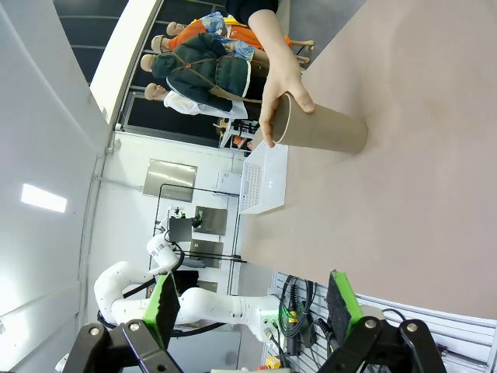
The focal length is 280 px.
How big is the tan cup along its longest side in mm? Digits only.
173

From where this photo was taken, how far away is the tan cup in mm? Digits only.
447

